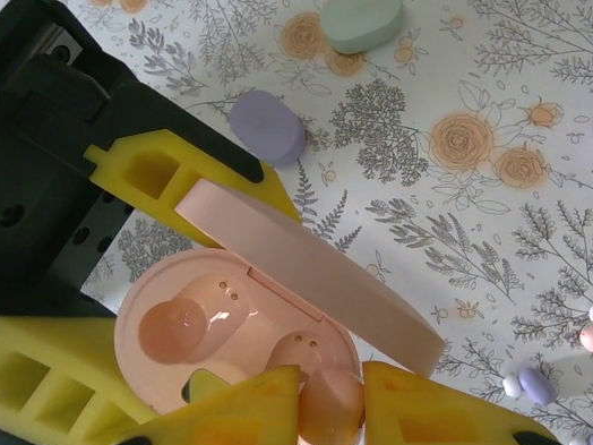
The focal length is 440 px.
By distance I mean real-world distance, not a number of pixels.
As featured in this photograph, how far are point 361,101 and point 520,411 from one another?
226mm

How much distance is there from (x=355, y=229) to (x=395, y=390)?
0.227 meters

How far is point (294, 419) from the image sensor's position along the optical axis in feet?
0.228

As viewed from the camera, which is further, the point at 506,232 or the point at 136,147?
the point at 506,232

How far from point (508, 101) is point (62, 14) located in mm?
264

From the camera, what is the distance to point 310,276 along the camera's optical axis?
0.234ft

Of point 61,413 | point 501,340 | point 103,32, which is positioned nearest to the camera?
point 61,413

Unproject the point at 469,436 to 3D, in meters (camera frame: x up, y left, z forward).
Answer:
(-0.032, -0.026, 0.065)

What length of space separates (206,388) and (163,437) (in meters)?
0.036

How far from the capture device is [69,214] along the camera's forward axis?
13.8 centimetres

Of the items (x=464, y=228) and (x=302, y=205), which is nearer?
(x=464, y=228)

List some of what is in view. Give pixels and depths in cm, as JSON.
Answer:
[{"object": "pink earbud", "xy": [331, 404], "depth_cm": 8.6}]

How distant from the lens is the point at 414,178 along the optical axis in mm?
295

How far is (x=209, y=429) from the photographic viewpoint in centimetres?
7.2

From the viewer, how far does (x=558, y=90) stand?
27.4cm

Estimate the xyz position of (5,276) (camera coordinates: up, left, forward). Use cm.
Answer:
(-1.5, 7.9, 12.4)

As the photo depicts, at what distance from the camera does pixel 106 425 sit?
0.336 feet

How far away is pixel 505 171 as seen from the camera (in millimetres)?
276
